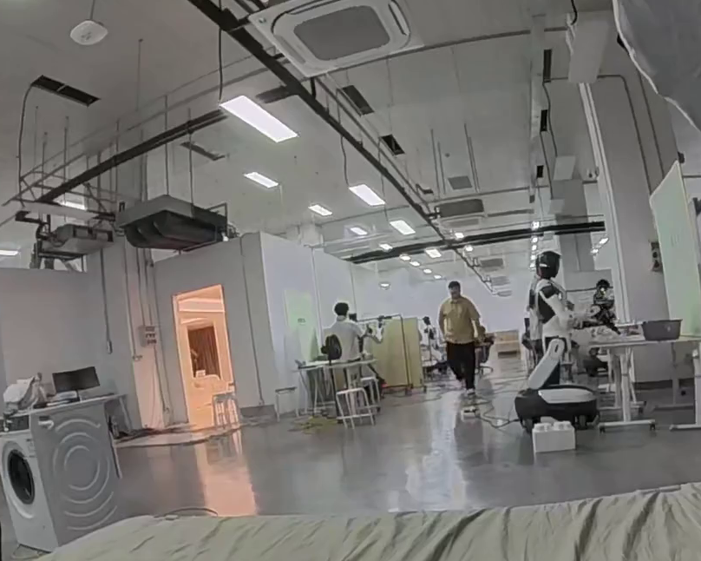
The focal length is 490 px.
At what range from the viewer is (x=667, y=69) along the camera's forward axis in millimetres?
1017

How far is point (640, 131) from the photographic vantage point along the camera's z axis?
539.7 cm

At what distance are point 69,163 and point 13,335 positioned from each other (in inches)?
112.59

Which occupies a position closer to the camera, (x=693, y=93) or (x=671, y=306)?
(x=693, y=93)

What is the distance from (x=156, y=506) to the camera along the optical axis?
3260 mm

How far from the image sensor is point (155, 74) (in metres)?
6.209

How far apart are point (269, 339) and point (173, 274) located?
210.8 centimetres

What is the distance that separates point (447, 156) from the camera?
27.389 feet

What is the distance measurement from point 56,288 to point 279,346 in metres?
3.767

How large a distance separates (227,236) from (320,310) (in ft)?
6.495

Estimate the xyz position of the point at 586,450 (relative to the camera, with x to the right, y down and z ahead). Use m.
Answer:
(1.673, 1.133, 3.045)

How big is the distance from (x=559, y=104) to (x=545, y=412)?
5.021m

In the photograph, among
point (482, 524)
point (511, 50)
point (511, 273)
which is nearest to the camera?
point (482, 524)

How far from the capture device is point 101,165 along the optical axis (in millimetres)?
5810

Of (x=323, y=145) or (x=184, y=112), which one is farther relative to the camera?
(x=323, y=145)

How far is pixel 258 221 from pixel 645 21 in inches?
306.93

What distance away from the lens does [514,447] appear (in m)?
3.530

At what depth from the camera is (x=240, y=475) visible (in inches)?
156.86

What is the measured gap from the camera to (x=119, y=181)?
7648 millimetres

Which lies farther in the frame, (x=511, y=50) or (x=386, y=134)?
(x=386, y=134)

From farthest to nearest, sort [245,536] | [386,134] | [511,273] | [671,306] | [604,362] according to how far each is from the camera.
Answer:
[386,134] → [511,273] → [604,362] → [671,306] → [245,536]

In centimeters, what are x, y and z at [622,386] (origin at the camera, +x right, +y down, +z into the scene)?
(231.5, 80.7, 369.9)

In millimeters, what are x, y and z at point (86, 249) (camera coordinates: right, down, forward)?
(-4295, -716, 7478)
